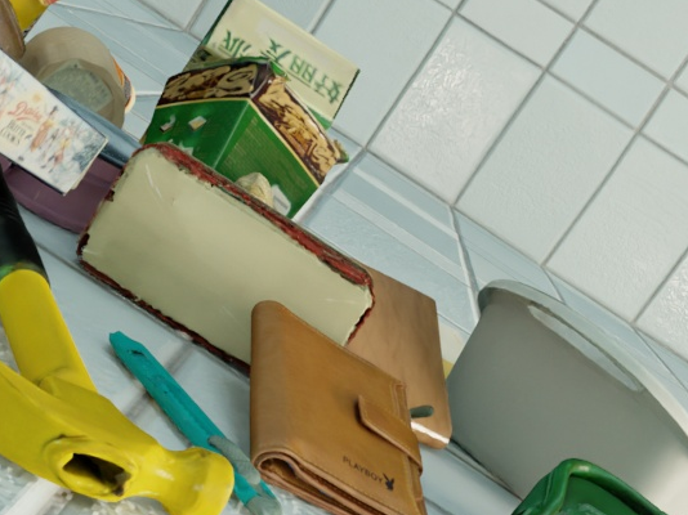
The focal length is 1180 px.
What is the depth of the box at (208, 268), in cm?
70.6
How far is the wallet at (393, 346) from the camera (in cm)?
79.1
